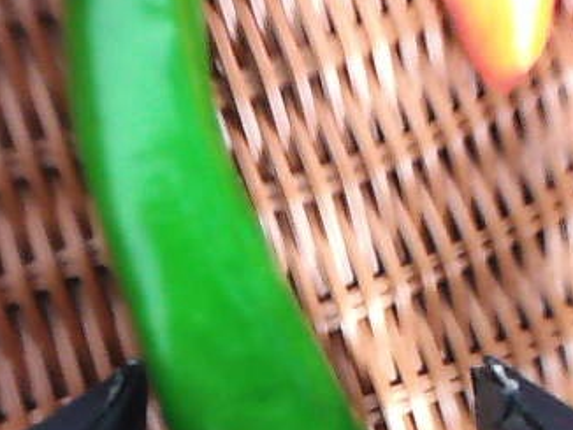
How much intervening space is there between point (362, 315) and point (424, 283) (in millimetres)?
13

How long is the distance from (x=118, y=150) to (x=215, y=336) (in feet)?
0.101

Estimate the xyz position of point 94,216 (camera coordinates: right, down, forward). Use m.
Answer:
(-0.034, 0.000, 0.144)

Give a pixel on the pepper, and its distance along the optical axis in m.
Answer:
[211,315], 0.115 m

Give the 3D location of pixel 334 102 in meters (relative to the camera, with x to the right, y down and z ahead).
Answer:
(0.009, -0.021, 0.149)

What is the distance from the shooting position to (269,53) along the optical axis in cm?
14.9

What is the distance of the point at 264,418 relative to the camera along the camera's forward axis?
11.4 centimetres

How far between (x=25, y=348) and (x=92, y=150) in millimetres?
43

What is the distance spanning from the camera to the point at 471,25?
0.467 feet

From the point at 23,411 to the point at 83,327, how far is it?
0.018 metres

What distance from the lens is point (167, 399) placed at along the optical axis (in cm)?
11.8

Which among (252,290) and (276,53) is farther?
(276,53)

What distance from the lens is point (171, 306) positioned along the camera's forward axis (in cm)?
11.6

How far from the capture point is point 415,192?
0.151 meters

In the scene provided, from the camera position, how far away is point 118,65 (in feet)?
0.389

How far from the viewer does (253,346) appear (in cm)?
11.5
